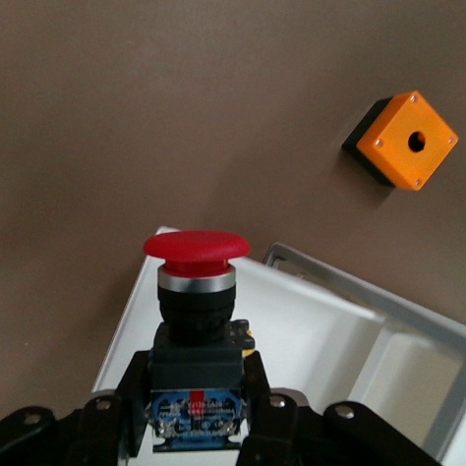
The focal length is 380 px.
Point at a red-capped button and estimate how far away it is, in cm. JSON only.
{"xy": [195, 254], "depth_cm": 12.3}
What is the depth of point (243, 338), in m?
0.14
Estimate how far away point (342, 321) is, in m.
0.31
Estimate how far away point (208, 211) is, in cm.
42.7
